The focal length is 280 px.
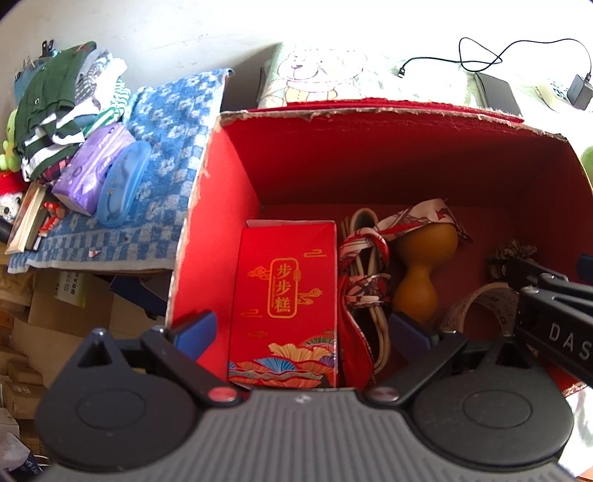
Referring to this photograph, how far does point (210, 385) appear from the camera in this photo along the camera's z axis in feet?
0.20

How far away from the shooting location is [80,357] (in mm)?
62

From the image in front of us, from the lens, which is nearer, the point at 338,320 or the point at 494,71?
the point at 338,320

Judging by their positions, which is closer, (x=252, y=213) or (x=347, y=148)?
(x=347, y=148)

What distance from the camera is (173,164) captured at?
363 millimetres

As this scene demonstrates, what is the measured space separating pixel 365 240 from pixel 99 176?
0.41 metres

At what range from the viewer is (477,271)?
0.783 ft

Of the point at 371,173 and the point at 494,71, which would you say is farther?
the point at 494,71

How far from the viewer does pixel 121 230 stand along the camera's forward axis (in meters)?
0.33

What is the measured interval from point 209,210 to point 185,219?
1.10 inches

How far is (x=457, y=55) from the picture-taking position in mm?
395

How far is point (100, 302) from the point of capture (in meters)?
1.02

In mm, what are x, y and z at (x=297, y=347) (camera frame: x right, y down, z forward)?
(-6, 73, 191)

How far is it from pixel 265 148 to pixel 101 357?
18.5cm

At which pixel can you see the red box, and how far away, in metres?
[208,208], 0.168 metres

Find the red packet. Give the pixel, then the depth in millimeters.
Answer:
[285,297], 207 millimeters

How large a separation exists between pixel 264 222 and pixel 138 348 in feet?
0.55

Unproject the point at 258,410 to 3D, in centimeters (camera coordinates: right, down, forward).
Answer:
(-1.0, 3.7, 5.3)

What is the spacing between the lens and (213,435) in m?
0.04
